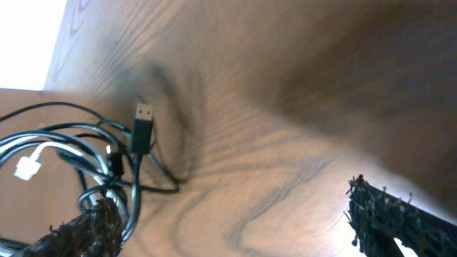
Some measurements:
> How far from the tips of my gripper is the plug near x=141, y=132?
~10.7 cm
